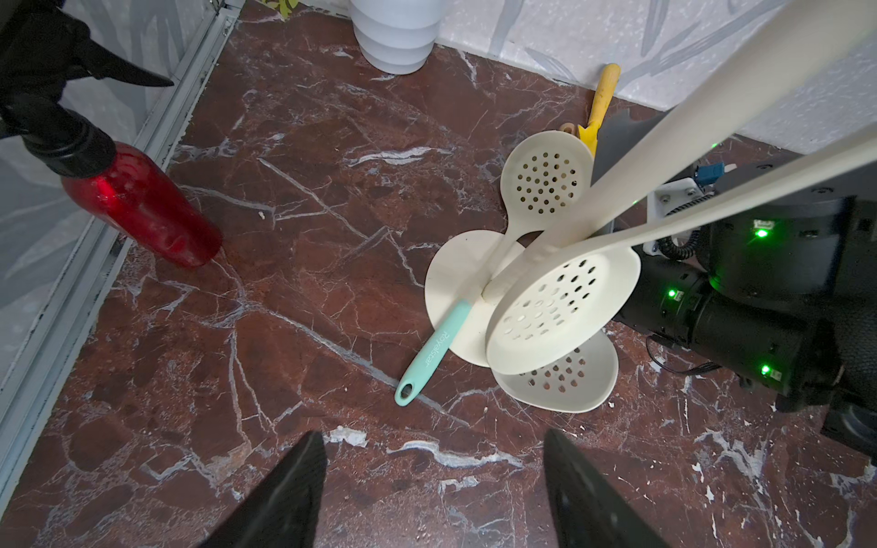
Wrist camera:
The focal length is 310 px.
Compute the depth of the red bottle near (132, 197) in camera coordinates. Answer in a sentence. The camera is separated from the red bottle near (132, 197) by 19.9 cm.
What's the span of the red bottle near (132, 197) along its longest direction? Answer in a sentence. Measured end to end, the red bottle near (132, 197) is approximately 10.5 cm.
